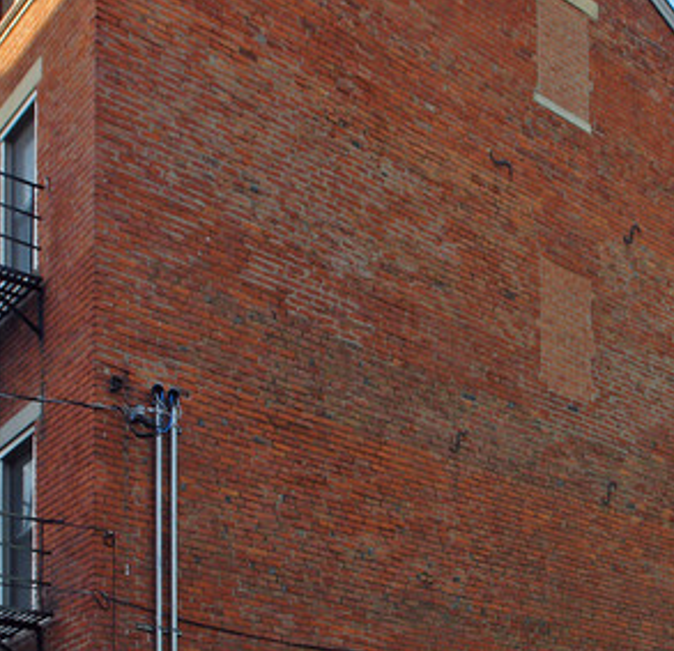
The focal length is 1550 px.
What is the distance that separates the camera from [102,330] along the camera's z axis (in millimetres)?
14632

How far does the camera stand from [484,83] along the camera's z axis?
19202 mm

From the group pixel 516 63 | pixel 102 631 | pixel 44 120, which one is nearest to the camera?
pixel 102 631

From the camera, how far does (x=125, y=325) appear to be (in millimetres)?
14782

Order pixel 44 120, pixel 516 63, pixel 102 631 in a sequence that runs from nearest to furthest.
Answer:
pixel 102 631
pixel 44 120
pixel 516 63

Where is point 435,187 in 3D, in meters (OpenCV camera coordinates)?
(1.15, -1.60, 18.14)

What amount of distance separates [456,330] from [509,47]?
4116 millimetres

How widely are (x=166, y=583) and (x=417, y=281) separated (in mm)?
5028

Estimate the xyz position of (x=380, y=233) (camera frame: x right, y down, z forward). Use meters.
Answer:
(0.49, -1.02, 17.30)

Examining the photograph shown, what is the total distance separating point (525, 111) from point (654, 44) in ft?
11.7

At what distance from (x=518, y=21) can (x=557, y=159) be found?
183cm

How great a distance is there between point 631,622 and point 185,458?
7.04 metres

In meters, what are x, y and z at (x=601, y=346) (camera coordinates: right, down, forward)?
(3.39, 0.26, 19.75)

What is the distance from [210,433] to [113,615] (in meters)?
2.07

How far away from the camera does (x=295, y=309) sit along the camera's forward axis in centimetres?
1618

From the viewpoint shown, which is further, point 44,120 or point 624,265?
point 624,265

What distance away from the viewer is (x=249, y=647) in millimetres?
14704

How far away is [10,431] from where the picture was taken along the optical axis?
16.1 meters

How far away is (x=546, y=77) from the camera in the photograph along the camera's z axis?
2020cm

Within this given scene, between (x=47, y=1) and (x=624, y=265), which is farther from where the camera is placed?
(x=624, y=265)

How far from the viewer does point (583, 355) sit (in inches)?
765

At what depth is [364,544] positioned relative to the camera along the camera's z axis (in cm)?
1603

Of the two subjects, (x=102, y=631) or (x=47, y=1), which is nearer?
(x=102, y=631)
